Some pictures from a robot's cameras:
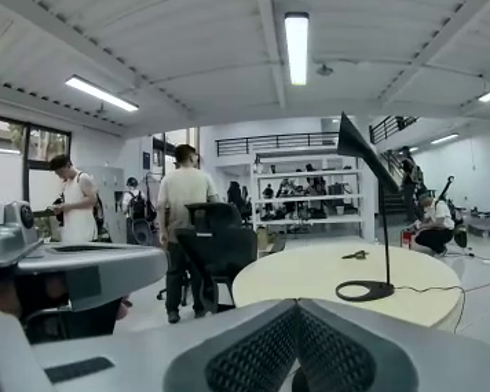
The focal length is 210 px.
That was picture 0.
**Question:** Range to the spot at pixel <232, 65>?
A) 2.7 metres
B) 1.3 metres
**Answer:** A)

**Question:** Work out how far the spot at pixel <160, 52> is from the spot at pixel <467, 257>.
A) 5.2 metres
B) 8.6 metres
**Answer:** A)

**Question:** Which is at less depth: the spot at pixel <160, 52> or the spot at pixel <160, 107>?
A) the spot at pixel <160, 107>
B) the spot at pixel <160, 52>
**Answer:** B)

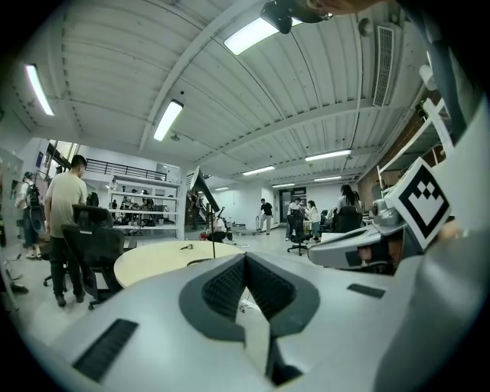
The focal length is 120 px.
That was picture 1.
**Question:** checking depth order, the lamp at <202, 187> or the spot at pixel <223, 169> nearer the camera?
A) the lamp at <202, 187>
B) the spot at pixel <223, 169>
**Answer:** A)

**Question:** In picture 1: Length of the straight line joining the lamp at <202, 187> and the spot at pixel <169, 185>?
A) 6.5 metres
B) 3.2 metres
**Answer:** B)

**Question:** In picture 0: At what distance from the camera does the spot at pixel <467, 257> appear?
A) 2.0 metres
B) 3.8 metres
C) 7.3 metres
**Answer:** A)

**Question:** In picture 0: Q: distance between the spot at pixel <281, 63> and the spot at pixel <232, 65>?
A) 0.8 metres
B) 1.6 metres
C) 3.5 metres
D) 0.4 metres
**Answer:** A)

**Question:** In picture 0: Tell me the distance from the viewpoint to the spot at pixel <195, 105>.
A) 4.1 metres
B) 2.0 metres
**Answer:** A)

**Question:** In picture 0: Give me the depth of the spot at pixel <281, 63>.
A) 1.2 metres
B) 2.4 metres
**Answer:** B)

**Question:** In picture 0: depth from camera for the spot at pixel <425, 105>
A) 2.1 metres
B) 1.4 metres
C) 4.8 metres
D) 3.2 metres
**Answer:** D)

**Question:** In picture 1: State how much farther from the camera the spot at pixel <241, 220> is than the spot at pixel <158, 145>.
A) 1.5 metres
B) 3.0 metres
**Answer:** B)

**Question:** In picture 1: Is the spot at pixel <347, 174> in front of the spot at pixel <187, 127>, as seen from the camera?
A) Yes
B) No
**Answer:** B)

